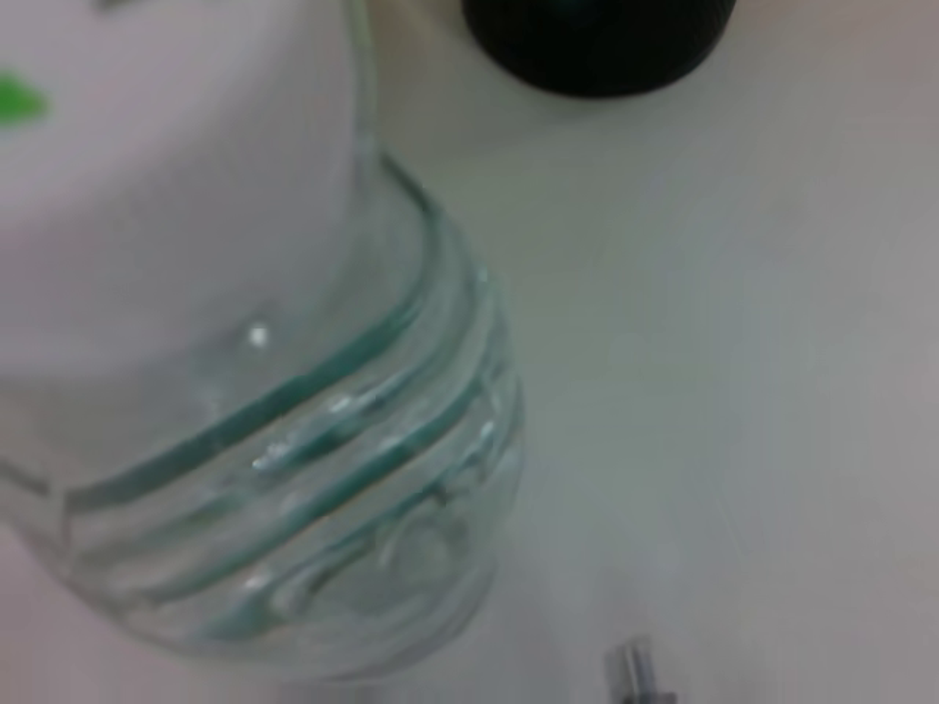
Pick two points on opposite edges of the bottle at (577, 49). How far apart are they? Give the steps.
True span ~ 6.3 cm
Endpoints: (484, 49), (712, 49)
Span in pixels = 712 - 484 = 228 px
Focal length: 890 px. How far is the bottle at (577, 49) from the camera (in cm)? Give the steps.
Depth = focal length * true span / span in pixels = 890 * 6.3 / 228 = 24.6 cm
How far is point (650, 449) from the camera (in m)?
0.215
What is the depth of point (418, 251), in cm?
22.5
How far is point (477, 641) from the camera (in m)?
0.200
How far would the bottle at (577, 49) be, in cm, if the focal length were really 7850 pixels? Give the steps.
Depth = focal length * true span / span in pixels = 7850 * 6.3 / 228 = 216.9 cm
